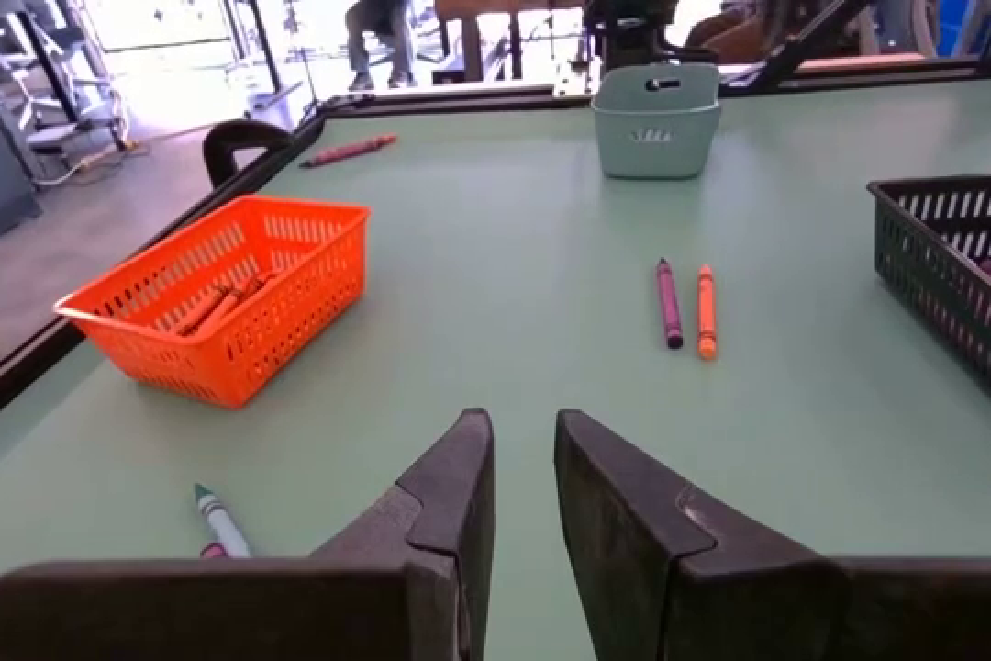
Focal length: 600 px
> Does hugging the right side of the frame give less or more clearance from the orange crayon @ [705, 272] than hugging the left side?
less
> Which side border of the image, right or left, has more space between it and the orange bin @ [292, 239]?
right
